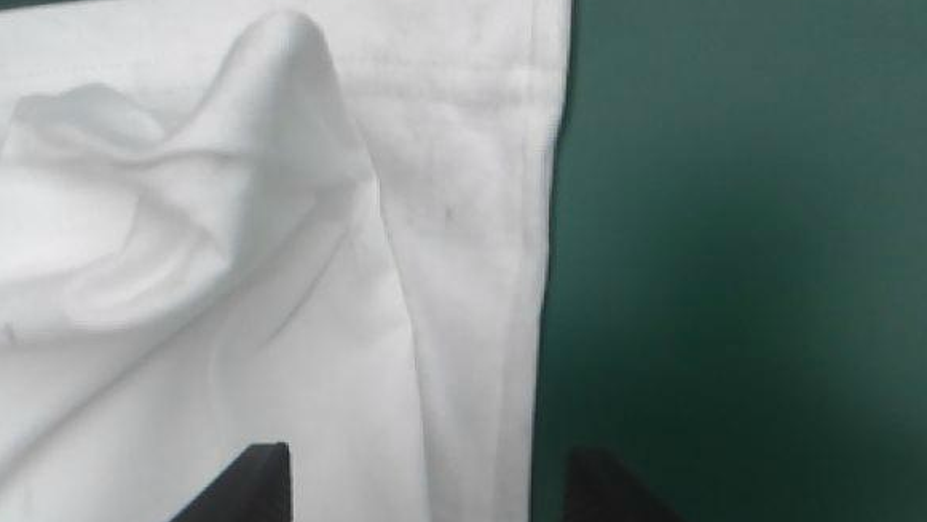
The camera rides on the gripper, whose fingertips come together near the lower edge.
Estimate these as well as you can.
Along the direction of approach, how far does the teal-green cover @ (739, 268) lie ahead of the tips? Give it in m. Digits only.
0.036
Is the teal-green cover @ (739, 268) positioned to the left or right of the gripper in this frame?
right
